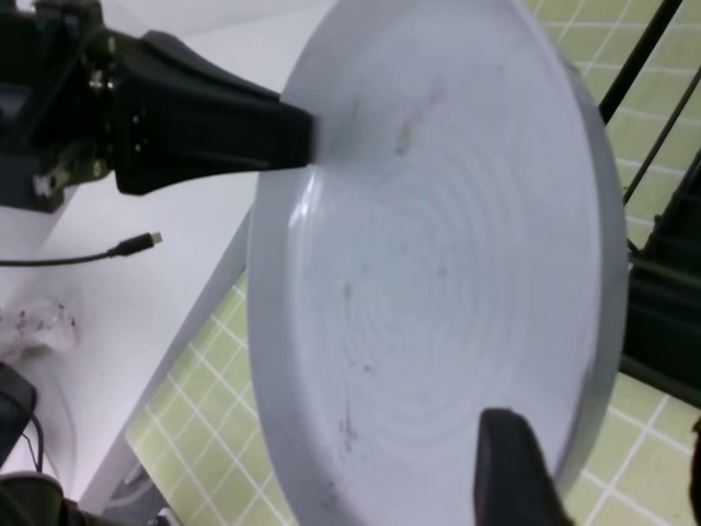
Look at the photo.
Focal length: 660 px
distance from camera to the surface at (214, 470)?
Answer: About 61.4cm.
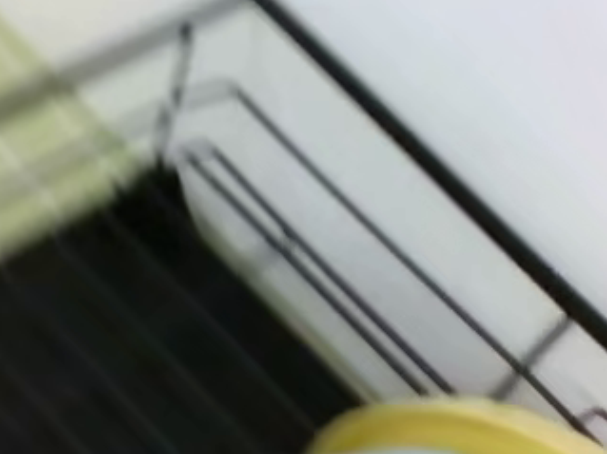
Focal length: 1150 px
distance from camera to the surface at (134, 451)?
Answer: About 50.6cm.
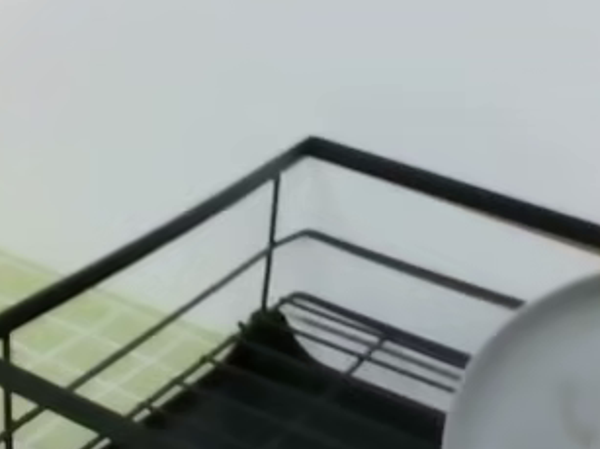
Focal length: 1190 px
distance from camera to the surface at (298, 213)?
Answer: About 70.3cm.
